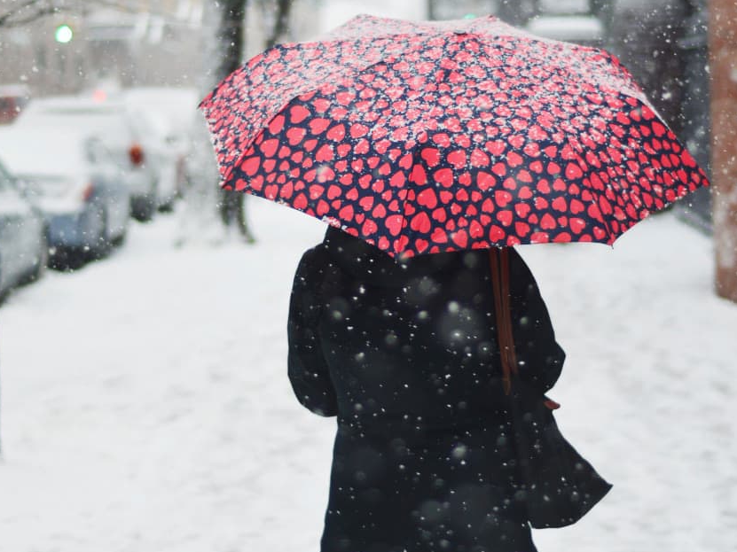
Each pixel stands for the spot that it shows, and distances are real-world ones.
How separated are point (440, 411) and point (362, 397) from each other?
0.65ft

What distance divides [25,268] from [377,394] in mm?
8438

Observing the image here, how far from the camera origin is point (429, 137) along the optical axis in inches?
94.7

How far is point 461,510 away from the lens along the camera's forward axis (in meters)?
2.60

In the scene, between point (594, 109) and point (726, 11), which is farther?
point (726, 11)

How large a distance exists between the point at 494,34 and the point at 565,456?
1096mm

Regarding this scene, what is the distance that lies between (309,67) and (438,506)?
1142 millimetres

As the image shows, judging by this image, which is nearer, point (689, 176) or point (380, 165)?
point (380, 165)

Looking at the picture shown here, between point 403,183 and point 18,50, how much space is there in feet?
122

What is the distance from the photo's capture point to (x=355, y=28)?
3057 mm

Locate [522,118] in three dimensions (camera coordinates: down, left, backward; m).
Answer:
(-0.37, -0.36, -2.55)

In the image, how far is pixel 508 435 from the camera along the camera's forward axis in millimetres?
2594

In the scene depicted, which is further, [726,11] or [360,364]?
[726,11]

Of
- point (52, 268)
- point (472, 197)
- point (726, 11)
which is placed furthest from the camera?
point (52, 268)

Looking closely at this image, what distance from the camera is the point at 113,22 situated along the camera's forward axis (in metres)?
44.2

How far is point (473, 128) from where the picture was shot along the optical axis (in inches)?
96.8

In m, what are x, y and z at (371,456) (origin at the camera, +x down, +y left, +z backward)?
(0.44, -0.01, -2.63)

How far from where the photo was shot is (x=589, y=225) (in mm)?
2450

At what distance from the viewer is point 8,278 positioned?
979 cm

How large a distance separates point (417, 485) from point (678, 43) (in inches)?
527

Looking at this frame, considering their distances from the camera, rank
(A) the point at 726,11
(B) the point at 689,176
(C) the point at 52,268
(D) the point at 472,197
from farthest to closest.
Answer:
(C) the point at 52,268
(A) the point at 726,11
(B) the point at 689,176
(D) the point at 472,197

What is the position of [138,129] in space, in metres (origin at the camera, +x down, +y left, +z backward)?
(-2.24, 3.51, -16.76)

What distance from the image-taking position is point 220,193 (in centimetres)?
1472
